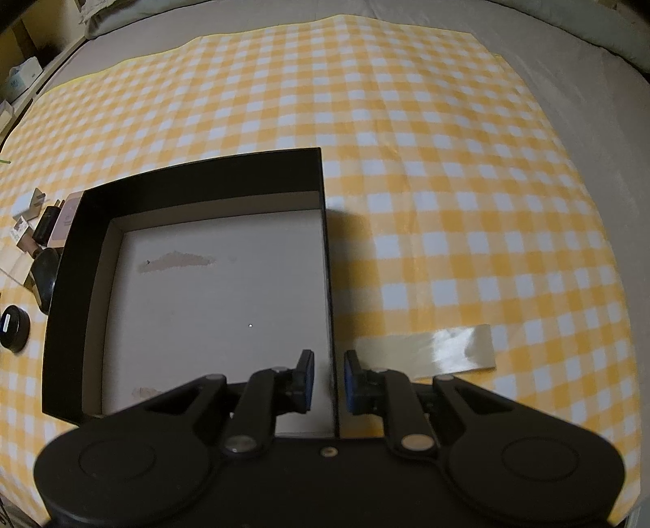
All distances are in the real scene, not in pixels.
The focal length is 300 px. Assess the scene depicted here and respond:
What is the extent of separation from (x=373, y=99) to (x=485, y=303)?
0.247 metres

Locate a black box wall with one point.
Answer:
(331, 324)

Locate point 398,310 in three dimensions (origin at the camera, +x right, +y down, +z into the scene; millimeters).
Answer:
(48, 20, 212)

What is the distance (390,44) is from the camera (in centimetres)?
34.2

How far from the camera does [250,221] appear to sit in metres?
0.238

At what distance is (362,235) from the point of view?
232mm

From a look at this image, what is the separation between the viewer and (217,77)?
332 mm

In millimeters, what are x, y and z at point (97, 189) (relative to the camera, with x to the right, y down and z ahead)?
(-192, -76, 185)

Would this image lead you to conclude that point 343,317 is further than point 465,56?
No

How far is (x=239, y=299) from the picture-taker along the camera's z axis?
21.5 centimetres

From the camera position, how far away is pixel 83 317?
0.176 metres

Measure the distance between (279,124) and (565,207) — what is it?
0.316 m

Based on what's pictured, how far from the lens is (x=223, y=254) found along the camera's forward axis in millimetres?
228

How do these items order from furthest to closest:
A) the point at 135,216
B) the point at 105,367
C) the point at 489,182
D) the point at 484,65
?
the point at 484,65
the point at 489,182
the point at 135,216
the point at 105,367

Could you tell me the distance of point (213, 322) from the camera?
0.210 m

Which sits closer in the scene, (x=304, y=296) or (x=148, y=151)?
(x=304, y=296)

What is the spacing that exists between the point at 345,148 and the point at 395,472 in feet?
0.891

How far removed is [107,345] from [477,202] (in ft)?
1.134
